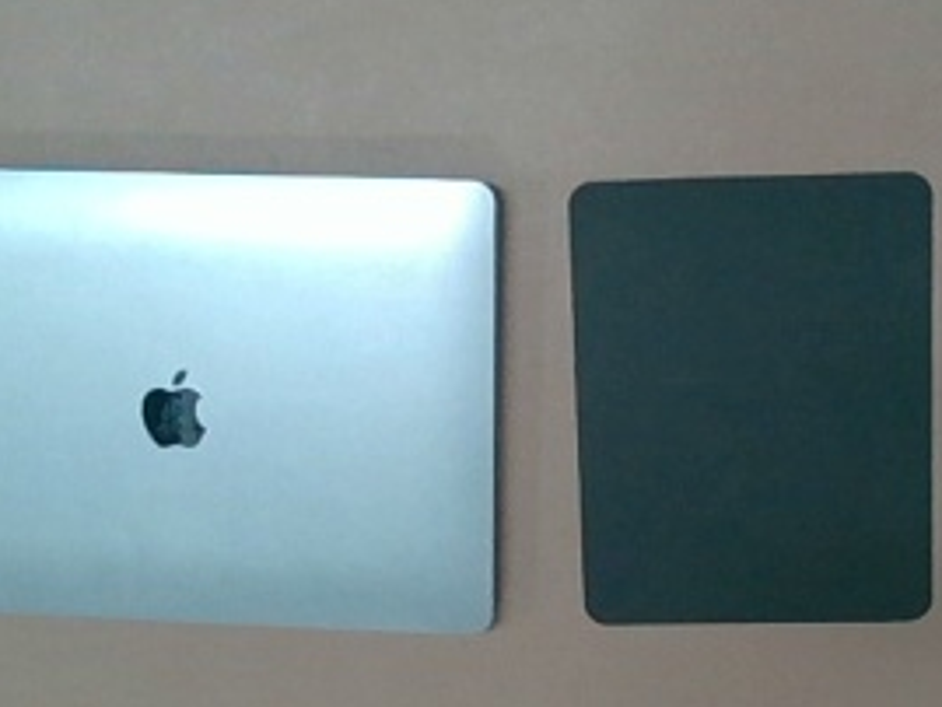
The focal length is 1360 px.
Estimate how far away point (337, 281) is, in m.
0.62
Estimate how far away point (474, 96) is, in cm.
61.5
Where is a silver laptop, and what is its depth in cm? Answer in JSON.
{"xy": [159, 397], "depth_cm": 63.1}
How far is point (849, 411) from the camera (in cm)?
62.8
